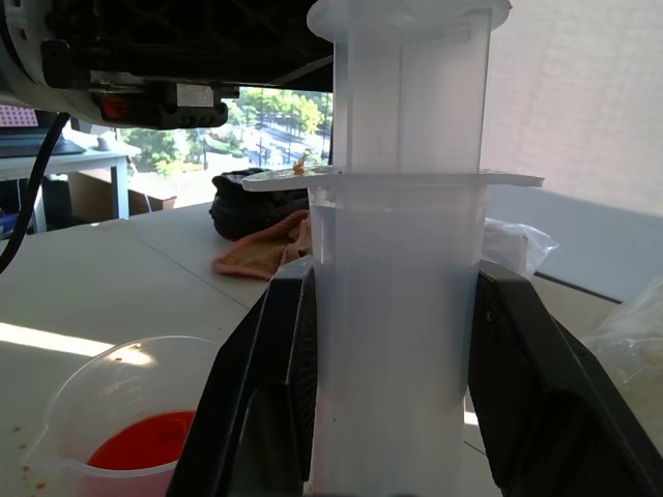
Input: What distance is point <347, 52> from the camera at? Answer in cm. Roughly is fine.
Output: It's 7 cm away.
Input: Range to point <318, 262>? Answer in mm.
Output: Depth: 85 mm.
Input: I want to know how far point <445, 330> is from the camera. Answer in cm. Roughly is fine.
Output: It's roughly 8 cm from the lens.
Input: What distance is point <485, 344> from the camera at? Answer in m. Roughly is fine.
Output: About 0.08 m from the camera.
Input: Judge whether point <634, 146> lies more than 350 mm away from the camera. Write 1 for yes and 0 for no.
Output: 1
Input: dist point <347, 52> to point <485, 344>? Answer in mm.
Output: That's roughly 60 mm.
